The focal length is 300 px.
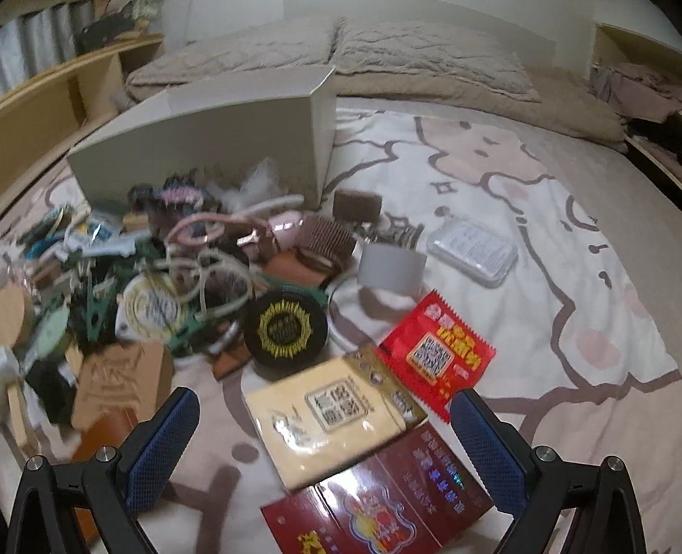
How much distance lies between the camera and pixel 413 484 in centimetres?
10.1

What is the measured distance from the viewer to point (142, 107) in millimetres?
343

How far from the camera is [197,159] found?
241 mm

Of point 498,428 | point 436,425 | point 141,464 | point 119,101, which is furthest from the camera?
point 119,101

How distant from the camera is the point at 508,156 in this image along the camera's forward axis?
411 millimetres

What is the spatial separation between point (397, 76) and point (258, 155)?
28.42 inches

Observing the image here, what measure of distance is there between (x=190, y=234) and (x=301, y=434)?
156mm

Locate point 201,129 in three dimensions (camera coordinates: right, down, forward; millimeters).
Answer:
(-120, -134, 218)

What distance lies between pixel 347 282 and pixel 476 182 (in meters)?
0.247

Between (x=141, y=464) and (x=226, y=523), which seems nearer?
(x=141, y=464)

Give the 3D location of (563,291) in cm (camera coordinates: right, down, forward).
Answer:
(20.3, 0.7, 21.4)

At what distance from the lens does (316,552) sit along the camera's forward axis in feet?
0.256

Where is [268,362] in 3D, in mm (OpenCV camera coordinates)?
(-40, 47, 156)

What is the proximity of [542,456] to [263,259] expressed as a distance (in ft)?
0.713

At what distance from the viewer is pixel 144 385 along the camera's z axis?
136 mm

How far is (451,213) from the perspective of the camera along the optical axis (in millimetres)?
291

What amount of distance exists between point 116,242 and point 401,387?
23.3 cm

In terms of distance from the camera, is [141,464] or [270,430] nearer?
[141,464]

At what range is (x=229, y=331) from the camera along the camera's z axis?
0.176m

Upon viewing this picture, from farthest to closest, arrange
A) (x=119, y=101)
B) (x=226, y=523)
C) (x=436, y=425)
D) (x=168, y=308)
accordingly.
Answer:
(x=119, y=101), (x=168, y=308), (x=436, y=425), (x=226, y=523)

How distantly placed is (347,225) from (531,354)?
0.591 ft

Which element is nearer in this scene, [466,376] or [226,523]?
[226,523]

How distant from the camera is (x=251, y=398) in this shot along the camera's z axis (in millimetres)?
127
